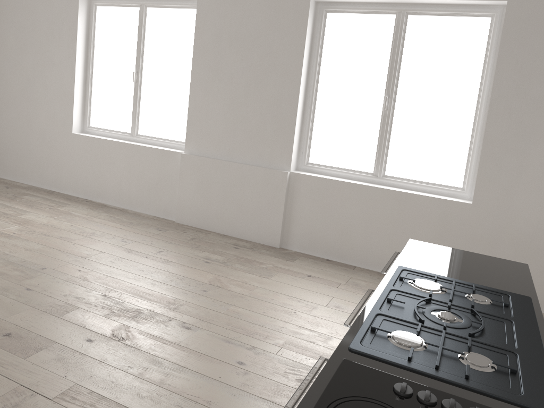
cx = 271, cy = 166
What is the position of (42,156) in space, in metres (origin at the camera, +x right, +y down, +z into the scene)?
(-3.15, -0.14, 6.45)

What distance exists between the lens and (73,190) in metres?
6.27

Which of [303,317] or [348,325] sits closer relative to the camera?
[348,325]

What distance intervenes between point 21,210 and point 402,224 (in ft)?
13.7

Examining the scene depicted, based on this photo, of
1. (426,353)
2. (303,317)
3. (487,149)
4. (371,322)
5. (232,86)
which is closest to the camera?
(426,353)

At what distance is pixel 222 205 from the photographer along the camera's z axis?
524cm

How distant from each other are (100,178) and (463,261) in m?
4.93

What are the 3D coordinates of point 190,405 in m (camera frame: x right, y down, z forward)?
(-0.41, 1.20, 2.35)

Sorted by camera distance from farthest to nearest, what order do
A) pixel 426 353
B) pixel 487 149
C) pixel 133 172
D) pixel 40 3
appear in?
pixel 40 3 > pixel 133 172 > pixel 487 149 > pixel 426 353

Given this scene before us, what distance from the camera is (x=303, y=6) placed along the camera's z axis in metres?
4.73

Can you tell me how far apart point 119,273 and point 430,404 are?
3241 millimetres

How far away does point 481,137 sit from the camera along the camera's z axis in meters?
4.32

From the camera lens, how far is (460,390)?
1.17 m

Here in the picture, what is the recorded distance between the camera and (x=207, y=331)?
3.09 meters

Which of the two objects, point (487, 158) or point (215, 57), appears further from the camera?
point (215, 57)

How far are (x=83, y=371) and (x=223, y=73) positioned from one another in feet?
11.2

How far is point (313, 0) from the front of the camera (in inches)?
188

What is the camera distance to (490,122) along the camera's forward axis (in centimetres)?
411

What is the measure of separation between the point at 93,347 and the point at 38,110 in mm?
4611

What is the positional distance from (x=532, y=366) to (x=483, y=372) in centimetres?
17

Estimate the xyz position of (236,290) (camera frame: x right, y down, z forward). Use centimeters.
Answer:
(-29, 100, 380)

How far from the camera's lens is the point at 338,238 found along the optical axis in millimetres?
4780

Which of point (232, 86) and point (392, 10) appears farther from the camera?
point (232, 86)
